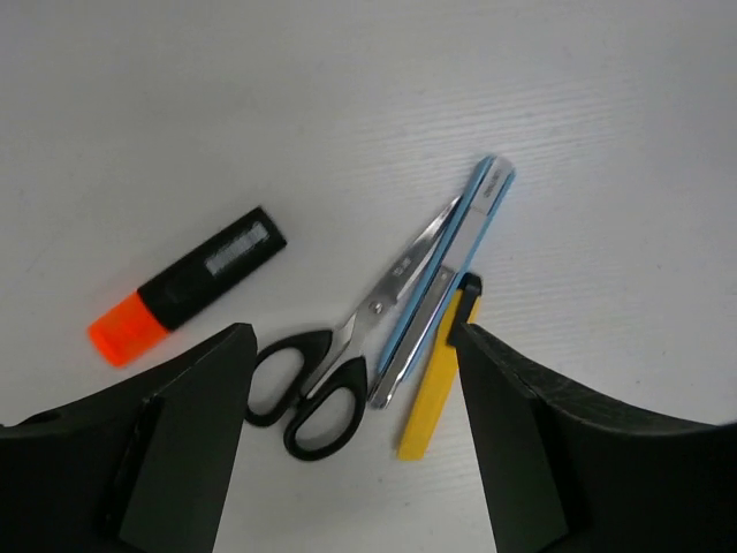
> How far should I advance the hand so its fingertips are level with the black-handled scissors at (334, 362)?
0.032 meters
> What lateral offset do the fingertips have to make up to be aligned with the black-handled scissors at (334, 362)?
left: 0.013 meters
